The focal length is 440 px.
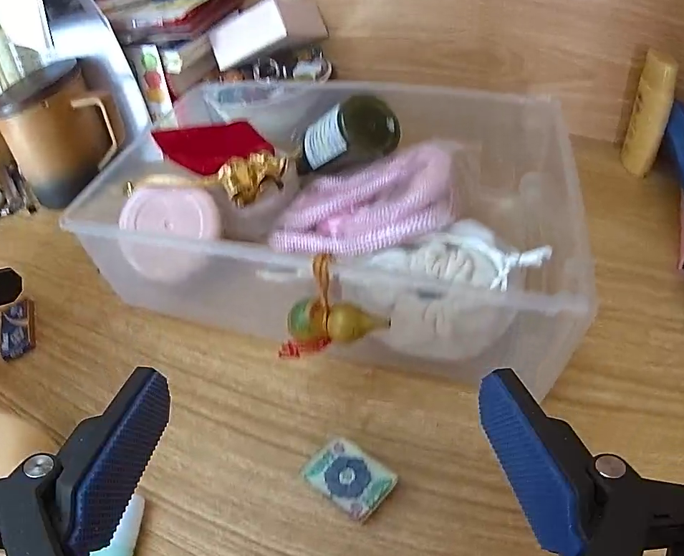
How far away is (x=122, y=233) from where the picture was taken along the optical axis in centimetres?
19.4

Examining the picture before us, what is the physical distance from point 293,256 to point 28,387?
0.659 ft

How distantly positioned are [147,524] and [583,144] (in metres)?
0.415

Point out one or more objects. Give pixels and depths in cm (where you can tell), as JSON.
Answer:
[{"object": "dark bottle", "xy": [351, 135], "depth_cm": 23.9}, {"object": "small square patterned packet", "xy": [349, 477], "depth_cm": 17.2}, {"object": "gourd charm", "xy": [336, 322], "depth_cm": 17.5}, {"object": "clear plastic bin", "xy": [559, 142]}]

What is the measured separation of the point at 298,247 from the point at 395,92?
0.391 feet

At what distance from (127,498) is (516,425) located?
86mm

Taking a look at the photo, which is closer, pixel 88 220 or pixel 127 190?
pixel 88 220

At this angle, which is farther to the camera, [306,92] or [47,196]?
[47,196]

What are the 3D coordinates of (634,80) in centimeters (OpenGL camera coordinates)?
(24.7, 16.1, -28.5)

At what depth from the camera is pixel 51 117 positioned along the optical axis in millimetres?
282

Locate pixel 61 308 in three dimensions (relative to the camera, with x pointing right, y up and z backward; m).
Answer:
(-0.196, -0.023, -0.266)

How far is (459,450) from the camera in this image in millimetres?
187

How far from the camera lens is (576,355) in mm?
211

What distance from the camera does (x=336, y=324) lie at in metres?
0.175

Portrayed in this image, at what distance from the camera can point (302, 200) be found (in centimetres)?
26.2

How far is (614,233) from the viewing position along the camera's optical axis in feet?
0.870

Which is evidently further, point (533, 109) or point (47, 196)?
point (47, 196)

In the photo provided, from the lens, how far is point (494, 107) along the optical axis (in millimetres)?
251
